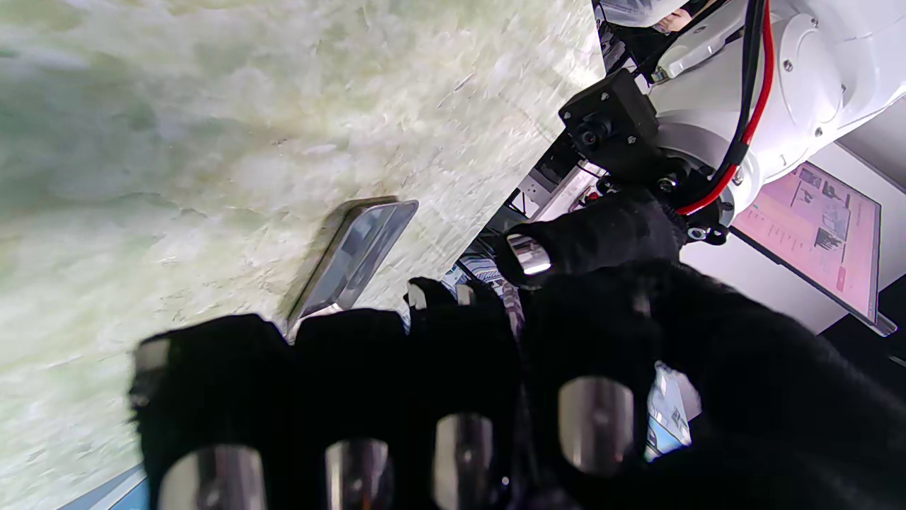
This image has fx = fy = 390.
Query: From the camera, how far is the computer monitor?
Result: about 74.6 centimetres
